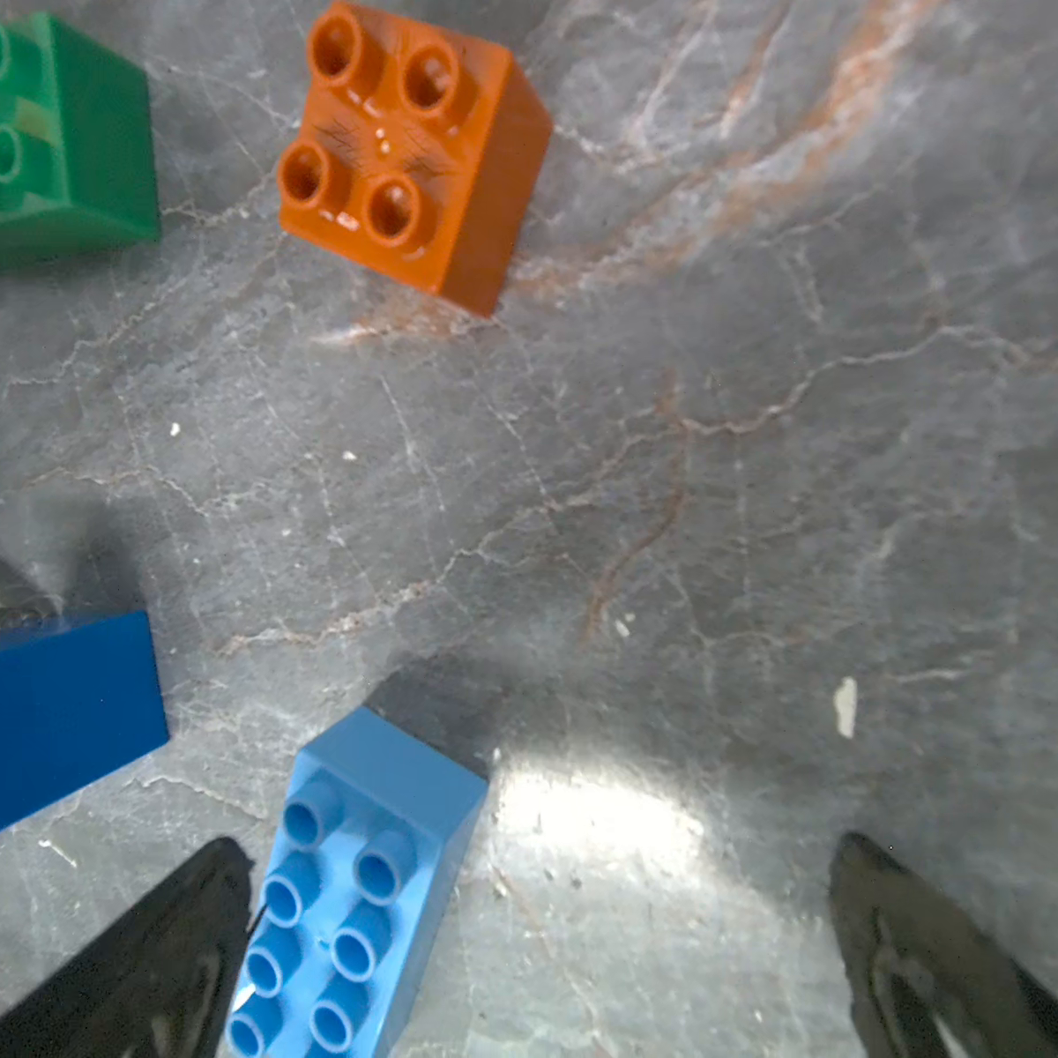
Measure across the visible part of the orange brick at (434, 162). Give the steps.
Real size: about 3.6 cm
Edge pixels: (303, 120), (531, 193)
Size in the image = sqrt((531 - 303)^2 + (193 - 120)^2) = 239 px
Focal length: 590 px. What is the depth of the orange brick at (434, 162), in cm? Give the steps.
Distance from the camera = focal length * real size / size in the image = 590 * 3.6 / 239 = 8.9 cm
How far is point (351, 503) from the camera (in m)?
0.120
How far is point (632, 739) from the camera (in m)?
0.106
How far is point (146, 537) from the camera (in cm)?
14.0
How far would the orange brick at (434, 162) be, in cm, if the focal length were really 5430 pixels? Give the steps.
Distance from the camera = focal length * real size / size in the image = 5430 * 3.6 / 239 = 81.8 cm
